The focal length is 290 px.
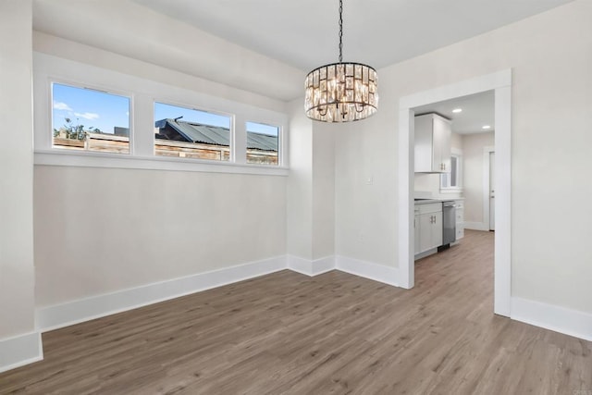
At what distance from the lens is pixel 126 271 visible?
110 inches

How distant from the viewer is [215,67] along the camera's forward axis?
304 centimetres

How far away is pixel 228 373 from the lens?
1.85 meters

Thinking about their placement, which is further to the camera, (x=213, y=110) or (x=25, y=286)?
(x=213, y=110)

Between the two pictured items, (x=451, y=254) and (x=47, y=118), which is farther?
(x=451, y=254)

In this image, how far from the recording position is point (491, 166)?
7.56m

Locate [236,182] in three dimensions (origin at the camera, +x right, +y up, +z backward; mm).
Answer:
(-764, 190, -3650)

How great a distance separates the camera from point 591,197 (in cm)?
225

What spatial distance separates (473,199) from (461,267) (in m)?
4.45

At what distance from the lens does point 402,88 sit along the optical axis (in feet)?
11.2

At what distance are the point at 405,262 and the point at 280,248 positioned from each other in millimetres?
1720

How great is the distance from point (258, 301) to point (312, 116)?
1.99 meters

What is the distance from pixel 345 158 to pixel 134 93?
266cm

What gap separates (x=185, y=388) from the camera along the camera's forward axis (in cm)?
169

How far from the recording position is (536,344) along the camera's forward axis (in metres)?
2.17

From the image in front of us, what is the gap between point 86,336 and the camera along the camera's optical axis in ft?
7.49

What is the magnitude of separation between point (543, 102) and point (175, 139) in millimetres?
3556

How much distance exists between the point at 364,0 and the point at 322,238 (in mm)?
2790

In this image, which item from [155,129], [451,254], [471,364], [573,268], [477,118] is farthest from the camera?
[477,118]

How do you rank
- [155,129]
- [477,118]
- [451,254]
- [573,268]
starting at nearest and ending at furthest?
[573,268] < [155,129] < [451,254] < [477,118]

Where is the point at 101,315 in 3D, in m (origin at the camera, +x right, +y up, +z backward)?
(-1.79, -1.09, -2.62)

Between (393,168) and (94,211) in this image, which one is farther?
(393,168)

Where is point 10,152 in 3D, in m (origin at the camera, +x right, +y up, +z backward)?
(-1.90, 0.30, -1.90)
